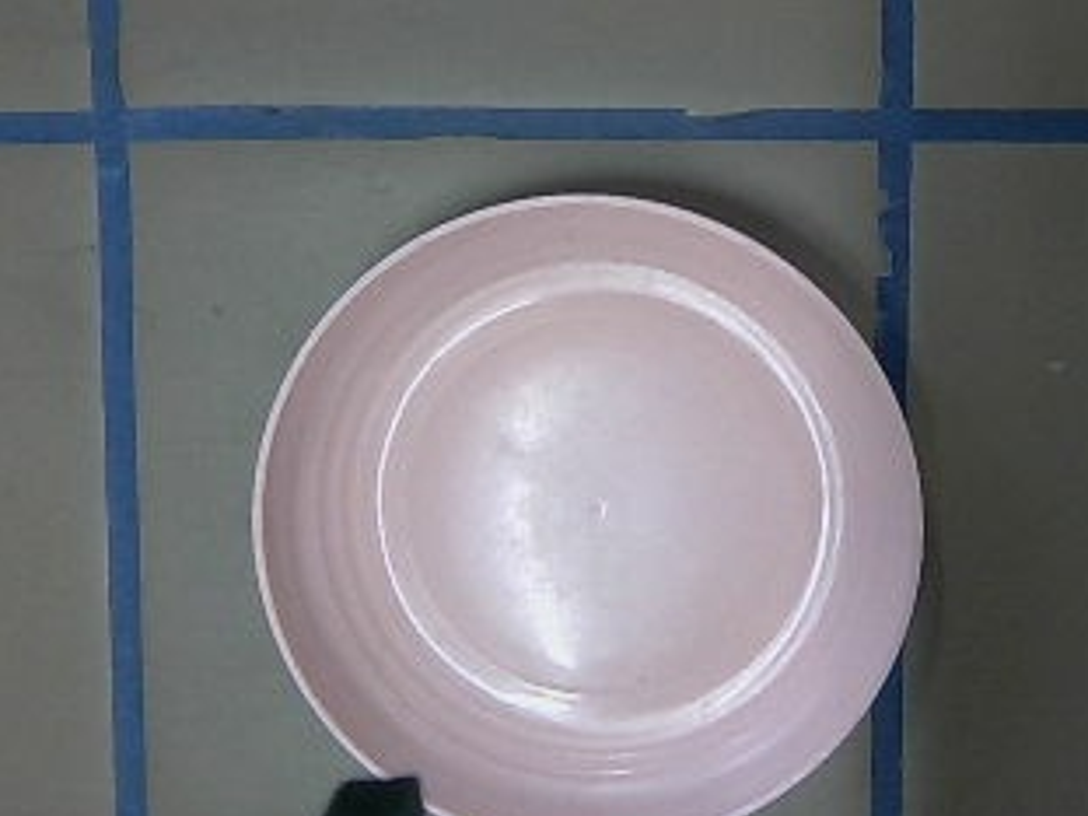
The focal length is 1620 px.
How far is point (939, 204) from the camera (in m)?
0.505
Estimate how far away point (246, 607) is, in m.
0.522
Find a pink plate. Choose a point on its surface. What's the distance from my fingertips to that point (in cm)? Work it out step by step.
Where the fingertips would meet: at (911, 806), depth ~ 16.0 cm
Pink plate: at (592, 516), depth ~ 51.6 cm
Ahead = object depth - fingertip depth = 51.6 - 16.0 = 35.6 cm
Right of the fingertips ~ -7.4 cm
Down from the fingertips ~ 3.6 cm
Total distance = sqrt(ahead**2 + right**2 + down**2) = sqrt(35.6**2 + (-7.4)**2 + 3.6**2) = 36.5 cm
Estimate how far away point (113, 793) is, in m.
0.528
